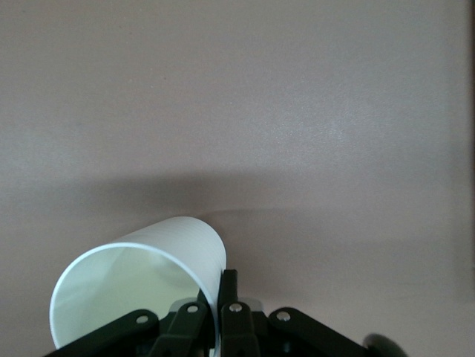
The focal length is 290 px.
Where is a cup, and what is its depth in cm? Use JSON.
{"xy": [159, 265], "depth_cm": 20.7}
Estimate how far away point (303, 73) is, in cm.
20.9
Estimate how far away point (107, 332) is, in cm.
10.1
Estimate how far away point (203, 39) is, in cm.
21.0
